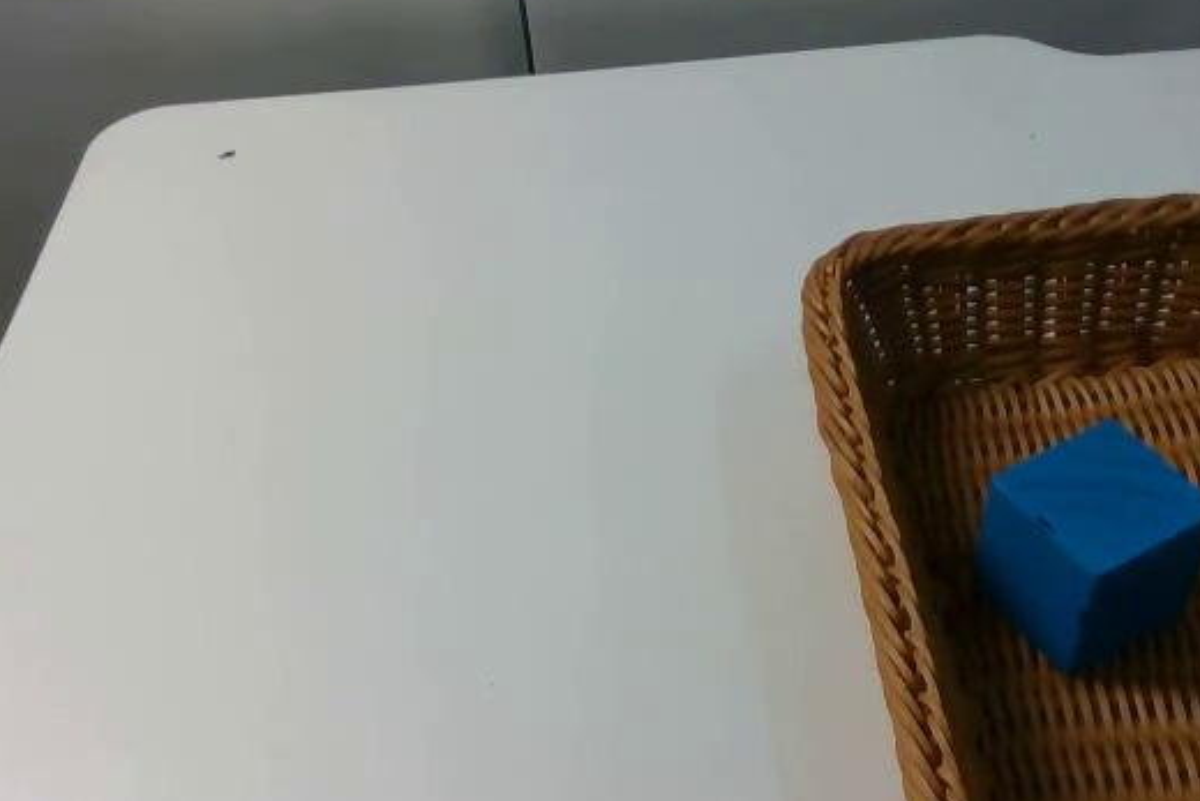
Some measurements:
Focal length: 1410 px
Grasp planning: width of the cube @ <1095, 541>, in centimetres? 7.1 centimetres
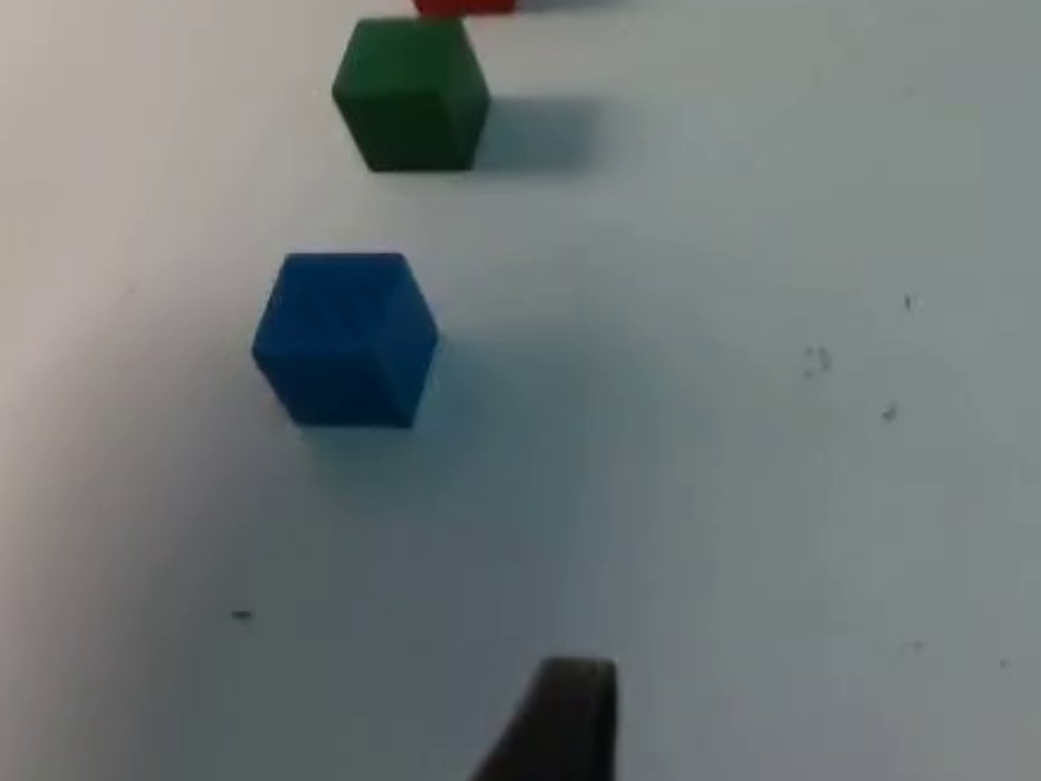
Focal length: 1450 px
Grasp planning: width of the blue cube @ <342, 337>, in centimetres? 7.5 centimetres
